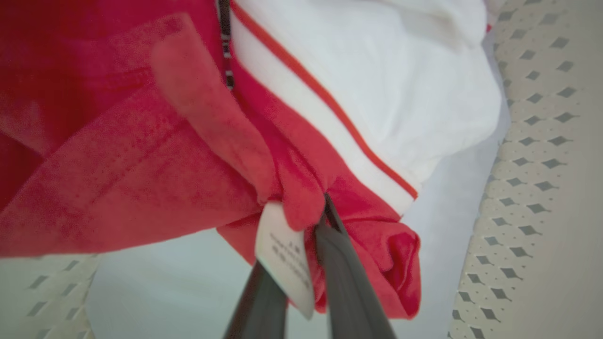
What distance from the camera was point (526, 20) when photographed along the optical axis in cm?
10.6

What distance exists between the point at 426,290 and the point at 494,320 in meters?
0.04

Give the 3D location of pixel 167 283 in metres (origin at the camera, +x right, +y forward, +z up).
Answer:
(-0.079, 0.131, -0.061)

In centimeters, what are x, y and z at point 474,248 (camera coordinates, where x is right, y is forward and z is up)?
(10.6, 13.8, -4.2)

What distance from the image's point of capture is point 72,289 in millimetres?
109

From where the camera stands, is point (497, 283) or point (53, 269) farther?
point (497, 283)

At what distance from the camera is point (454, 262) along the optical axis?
0.477 ft

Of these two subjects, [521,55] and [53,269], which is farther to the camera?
[521,55]

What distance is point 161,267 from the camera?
0.427ft

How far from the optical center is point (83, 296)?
117 millimetres

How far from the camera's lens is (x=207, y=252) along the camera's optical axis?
13.4 cm

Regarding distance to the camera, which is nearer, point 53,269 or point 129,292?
point 53,269

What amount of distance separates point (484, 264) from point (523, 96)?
3.96 inches

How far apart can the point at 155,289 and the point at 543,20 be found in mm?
247

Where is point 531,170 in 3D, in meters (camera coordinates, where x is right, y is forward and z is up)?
(0.126, 0.121, 0.005)

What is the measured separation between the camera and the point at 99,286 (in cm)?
12.1

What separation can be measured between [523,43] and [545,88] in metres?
0.03

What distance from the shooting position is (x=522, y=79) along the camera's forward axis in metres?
0.12

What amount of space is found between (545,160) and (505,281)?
0.07m

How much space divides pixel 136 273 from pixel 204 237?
0.04m

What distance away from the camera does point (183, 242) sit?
0.13 meters
